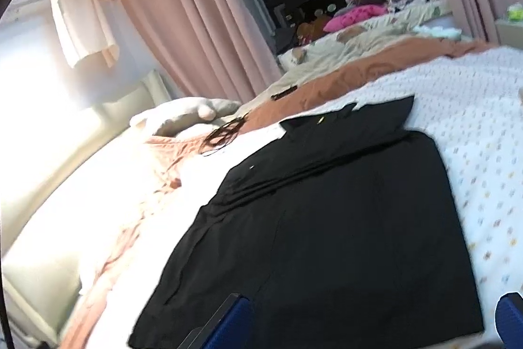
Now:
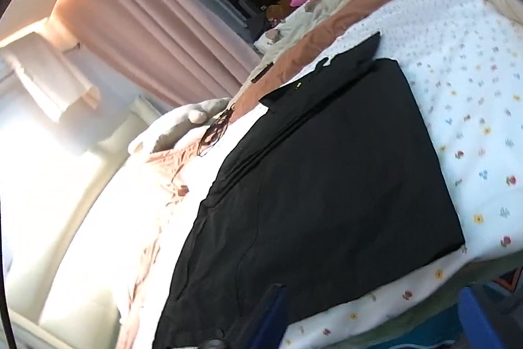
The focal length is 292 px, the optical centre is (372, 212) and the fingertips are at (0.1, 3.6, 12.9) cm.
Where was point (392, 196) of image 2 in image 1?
[427, 278]
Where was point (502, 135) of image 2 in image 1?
out of view
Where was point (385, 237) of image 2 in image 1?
[418, 312]
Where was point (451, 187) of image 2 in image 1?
[478, 282]
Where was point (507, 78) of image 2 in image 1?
out of view
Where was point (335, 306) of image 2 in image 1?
out of view
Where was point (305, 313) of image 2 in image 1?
out of view
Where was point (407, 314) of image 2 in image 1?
out of view
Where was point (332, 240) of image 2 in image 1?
[366, 302]
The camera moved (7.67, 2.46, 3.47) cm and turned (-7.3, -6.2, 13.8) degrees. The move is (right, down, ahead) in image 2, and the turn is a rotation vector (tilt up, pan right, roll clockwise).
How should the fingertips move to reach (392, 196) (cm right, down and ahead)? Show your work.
In image 1: (427, 278)
Lens distortion: small
Without the rotation = (427, 278) rotated by (7.3, 6.2, -13.8) degrees = (469, 223)
Shift in x = 469 − 392 = 77 px
Pixels from centre = 469 − 372 = 97 px
Depth = (focal length × move right − pixels from centre × move ahead) ÷ shift = (292 × 7.67 − 97 × 3.47) ÷ 77 = (2239.64 − 336.59) ÷ 77 = 1903.05 ÷ 77 = 24.7 cm
Right of the camera = (x − centre x) × depth ÷ focal length = (392 − 372) × 24.7 ÷ 292 = 1.7 cm
Down from the camera = (y − centre y) × depth ÷ focal length = (196 − 212) × 24.7 ÷ 292 = -1.4 cm
Offset = (right, down, depth) − fingertips = (1.7, -1.4, 24.7) − (0.1, 3.6, 12.9) = (1.6, -5.0, 11.8) cm
Between the fingers? no
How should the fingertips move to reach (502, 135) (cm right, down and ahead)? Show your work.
In image 1: out of view, so can't triangulate
Estimated depth ≈ 21.3 cm
Right of the camera ≈ 10.5 cm
Down from the camera ≈ -6.2 cm
Offset = (right, down, depth) − fingertips = (10.5, -6.2, 21.3) − (0.1, 3.6, 12.9) = (10.4, -9.8, 8.4) cm
Between the fingers? no
